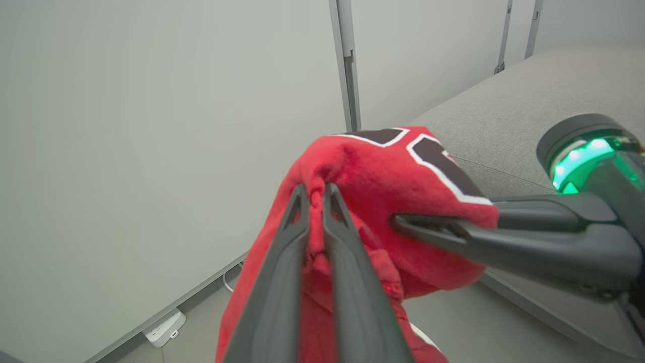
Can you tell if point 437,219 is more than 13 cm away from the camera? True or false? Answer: False
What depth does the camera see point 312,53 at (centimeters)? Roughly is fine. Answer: Roughly 63 cm
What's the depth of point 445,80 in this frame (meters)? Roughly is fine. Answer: Roughly 1.04 m
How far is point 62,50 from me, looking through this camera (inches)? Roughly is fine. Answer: Roughly 14 in
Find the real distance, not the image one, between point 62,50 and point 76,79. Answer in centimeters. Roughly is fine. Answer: Roughly 5 cm
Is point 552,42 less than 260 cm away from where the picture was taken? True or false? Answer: True
